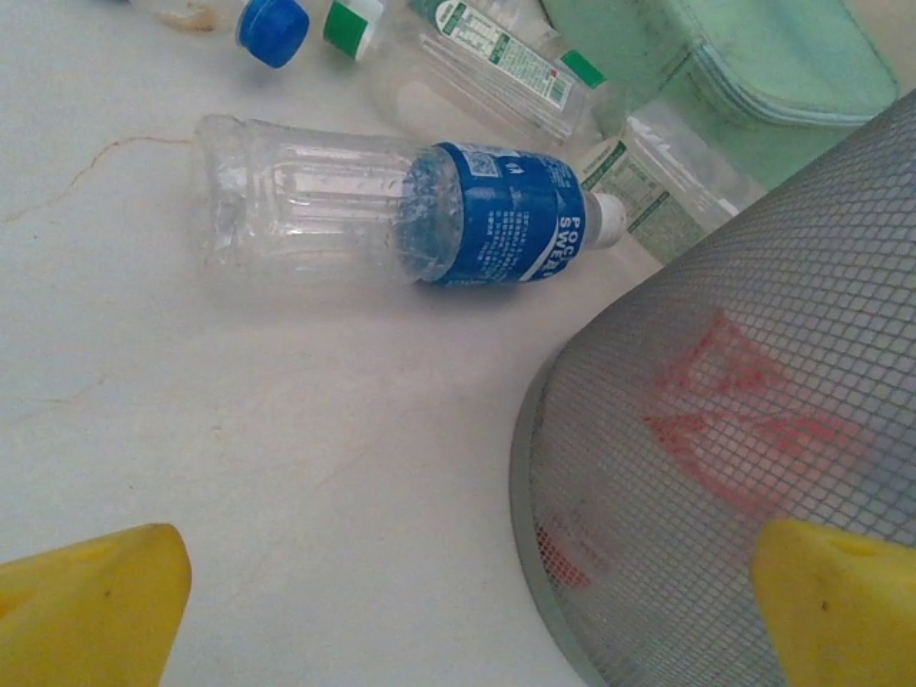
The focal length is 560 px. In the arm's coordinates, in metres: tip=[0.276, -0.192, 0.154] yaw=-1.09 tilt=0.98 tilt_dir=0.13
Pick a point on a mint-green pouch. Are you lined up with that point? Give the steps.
Mint-green pouch: pixel (744, 63)
Going straight down, the gripper lands at: (294, 584)
Offset right in the picture ≈ 0.203 m
Offset up in the picture ≈ 0.275 m
Picture right, in the arm's axes = (cos(yaw), sin(yaw)) = (cos(-1.09), sin(-1.09)) = (0.462, -0.887)
Picture up, in the arm's axes = (-sin(yaw), cos(yaw)) = (0.887, 0.462)
Move = offset right · picture right + offset up · picture up = 0.203 · (0.462, -0.887) + 0.275 · (0.887, 0.462) = (0.338, -0.053) m
Goal = tip + move = (0.276, -0.192) + (0.338, -0.053) = (0.614, -0.245) m
Distance to move = √(0.338² + (-0.053)²) = 0.342 m
Lined up (within 0.02 m)? 0.342 ≥ 0.02, so no
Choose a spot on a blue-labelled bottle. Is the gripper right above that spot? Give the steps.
Blue-labelled bottle: pixel (485, 213)
Going straight down, the gripper lands at: (294, 584)
Offset right in the picture ≈ 0.048 m
Offset up in the picture ≈ 0.139 m
Picture right, in the arm's axes = (cos(yaw), sin(yaw)) = (cos(-1.09), sin(-1.09)) = (0.462, -0.887)
Picture up, in the arm's axes = (-sin(yaw), cos(yaw)) = (0.887, 0.462)
Move = offset right · picture right + offset up · picture up = 0.048 · (0.462, -0.887) + 0.139 · (0.887, 0.462) = (0.145, 0.022) m
Goal = tip + move = (0.276, -0.192) + (0.145, 0.022) = (0.421, -0.170) m
Distance to move = √(0.145² + 0.022²) = 0.147 m
Lined up (within 0.02 m)? 0.147 ≥ 0.02, so no
